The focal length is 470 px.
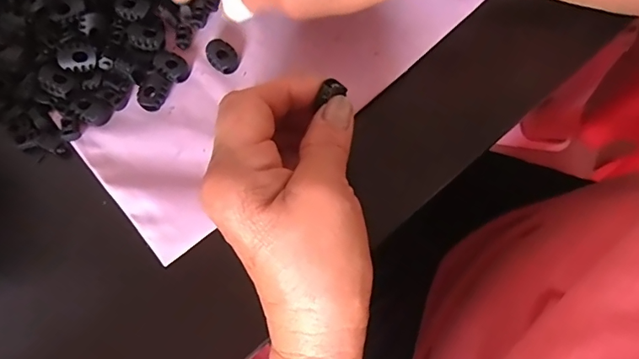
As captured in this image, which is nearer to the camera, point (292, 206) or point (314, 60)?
point (292, 206)

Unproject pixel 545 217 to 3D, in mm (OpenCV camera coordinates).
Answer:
(170, 29, 357)

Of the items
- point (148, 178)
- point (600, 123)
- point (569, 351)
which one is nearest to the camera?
point (569, 351)

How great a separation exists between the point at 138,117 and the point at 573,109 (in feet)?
3.340

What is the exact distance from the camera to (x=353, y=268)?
7.78 inches

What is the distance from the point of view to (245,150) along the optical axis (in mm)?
201

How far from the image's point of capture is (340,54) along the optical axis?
0.974ft

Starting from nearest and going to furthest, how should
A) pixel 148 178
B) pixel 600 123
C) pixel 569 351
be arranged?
1. pixel 569 351
2. pixel 148 178
3. pixel 600 123

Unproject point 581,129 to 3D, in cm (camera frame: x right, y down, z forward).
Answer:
(58.8, -11.3, 106.4)

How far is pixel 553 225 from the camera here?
33.2 centimetres

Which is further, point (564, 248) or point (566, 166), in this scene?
point (566, 166)

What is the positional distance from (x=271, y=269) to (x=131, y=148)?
13.6 cm

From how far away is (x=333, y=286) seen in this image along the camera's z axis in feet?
0.638

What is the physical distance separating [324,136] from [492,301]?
166 mm

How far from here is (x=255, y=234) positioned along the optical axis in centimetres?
19.3

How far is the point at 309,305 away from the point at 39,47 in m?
0.229

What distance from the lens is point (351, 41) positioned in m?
0.295

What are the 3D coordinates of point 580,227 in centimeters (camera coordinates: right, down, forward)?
(16.0, 2.9, 29.0)

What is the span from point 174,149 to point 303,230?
0.125 m

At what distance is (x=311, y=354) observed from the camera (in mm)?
201

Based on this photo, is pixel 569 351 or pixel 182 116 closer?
pixel 569 351

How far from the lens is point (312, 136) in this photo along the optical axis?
0.732 feet

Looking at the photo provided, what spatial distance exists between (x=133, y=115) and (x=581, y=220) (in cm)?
28.7
